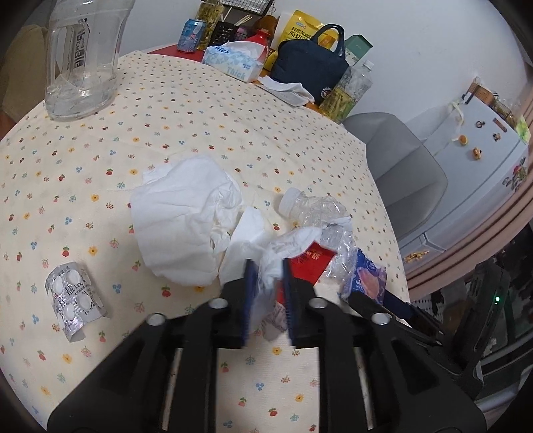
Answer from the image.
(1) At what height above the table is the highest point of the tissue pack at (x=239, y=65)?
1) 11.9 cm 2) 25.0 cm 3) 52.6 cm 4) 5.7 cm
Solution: 4
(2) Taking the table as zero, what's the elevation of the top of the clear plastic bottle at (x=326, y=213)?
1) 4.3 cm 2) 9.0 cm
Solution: 1
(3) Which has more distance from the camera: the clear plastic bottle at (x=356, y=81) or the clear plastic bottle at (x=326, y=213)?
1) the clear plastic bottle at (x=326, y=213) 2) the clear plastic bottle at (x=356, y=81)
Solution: 2
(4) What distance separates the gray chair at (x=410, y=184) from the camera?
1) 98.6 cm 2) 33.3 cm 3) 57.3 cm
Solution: 3
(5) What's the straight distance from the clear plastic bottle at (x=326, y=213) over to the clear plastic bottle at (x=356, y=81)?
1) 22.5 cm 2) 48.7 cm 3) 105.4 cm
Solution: 2
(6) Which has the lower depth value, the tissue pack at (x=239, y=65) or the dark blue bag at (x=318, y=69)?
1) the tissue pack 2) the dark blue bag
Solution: 1
